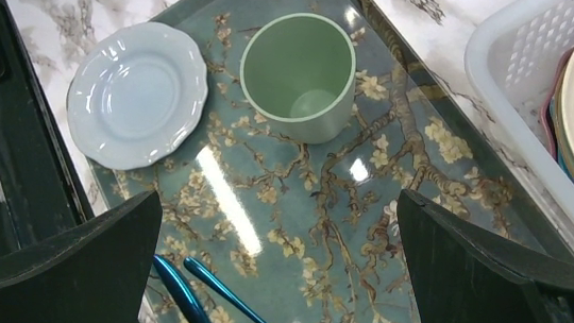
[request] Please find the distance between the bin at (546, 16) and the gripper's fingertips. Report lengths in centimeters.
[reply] 24.5 cm
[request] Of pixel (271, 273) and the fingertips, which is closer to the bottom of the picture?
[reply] pixel (271, 273)
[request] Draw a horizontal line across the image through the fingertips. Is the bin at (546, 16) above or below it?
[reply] above
